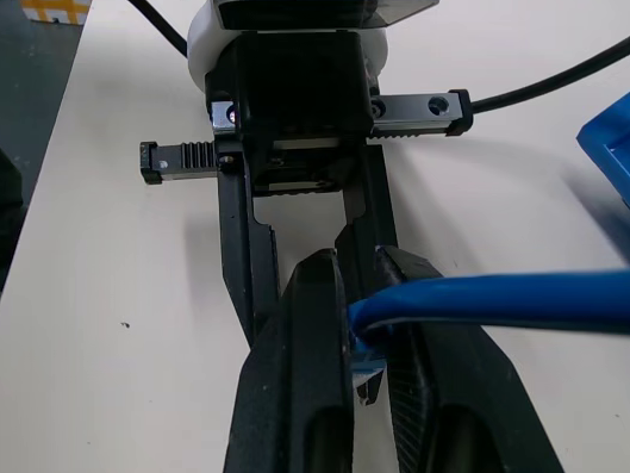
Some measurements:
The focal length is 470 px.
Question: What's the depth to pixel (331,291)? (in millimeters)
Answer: That's 77 millimeters.

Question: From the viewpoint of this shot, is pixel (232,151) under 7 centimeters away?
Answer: No

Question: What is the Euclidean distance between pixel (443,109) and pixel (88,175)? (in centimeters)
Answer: I'd say 15.8 centimeters.

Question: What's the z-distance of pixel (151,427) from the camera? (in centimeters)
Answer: Maybe 14.7 centimeters.

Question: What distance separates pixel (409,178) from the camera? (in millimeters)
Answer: I'd estimate 210 millimeters.

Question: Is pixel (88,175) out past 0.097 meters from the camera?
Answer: Yes

